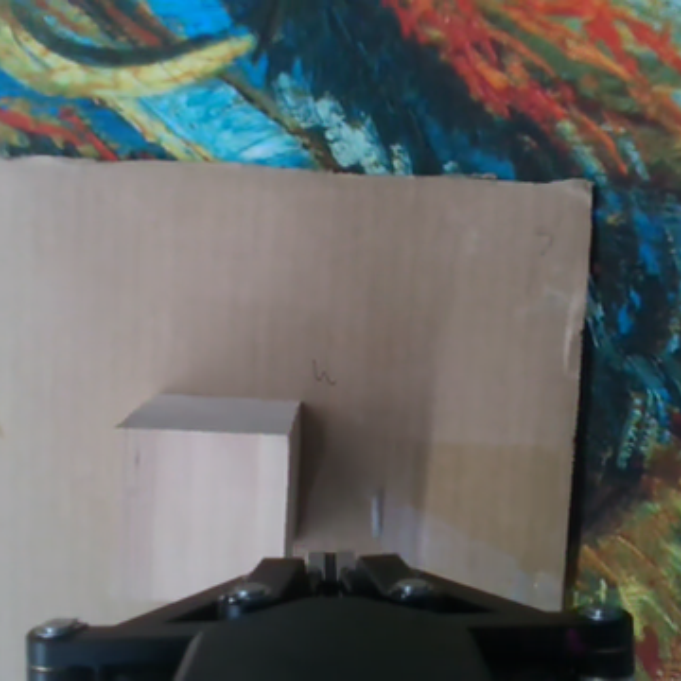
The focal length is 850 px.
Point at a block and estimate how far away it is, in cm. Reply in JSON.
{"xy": [212, 490], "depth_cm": 28.4}
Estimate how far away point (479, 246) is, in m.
0.332
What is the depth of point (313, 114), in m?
0.330
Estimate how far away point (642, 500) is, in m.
0.350
